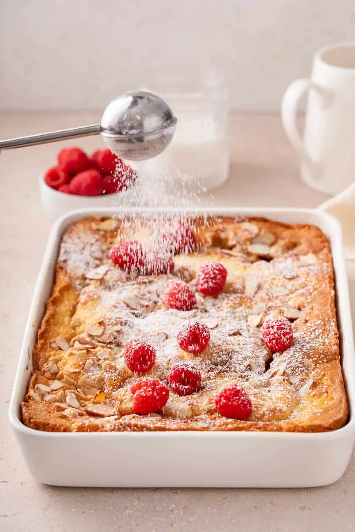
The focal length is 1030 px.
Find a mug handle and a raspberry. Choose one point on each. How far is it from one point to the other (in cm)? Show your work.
Mug handle: at (291, 123), depth ≈ 91.8 cm
Raspberry: at (149, 396), depth ≈ 67.9 cm
Gap in the image plane ≈ 24.5 cm
Depth gap = 91.8 - 67.9 = 23.9 cm
Total distance = √(gap in the image plane² + depth gap²) = √(24.5² + 23.9²) = 34.2 cm
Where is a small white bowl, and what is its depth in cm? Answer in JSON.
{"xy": [70, 200], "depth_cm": 90.0}
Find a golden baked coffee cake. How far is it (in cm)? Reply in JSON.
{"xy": [189, 331], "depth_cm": 72.2}
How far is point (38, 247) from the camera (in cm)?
90.3
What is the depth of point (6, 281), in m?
0.861
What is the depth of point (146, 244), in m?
0.818
